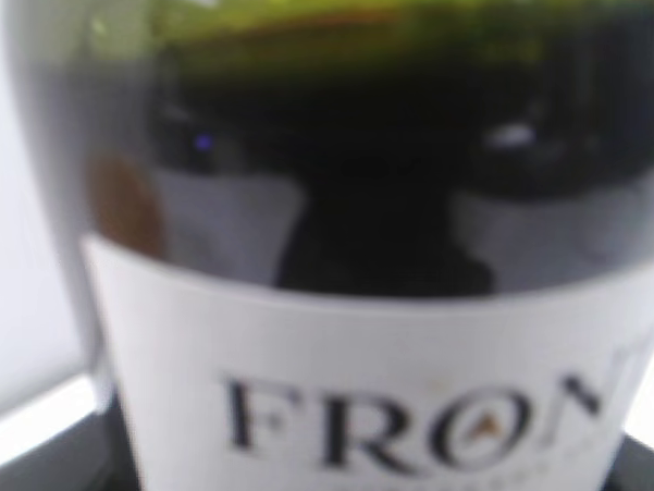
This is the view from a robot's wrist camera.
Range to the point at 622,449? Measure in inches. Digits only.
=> 3.0
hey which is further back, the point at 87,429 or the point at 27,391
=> point at 27,391
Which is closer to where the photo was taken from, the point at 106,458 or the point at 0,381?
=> point at 106,458
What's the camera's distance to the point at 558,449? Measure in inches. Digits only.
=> 2.4
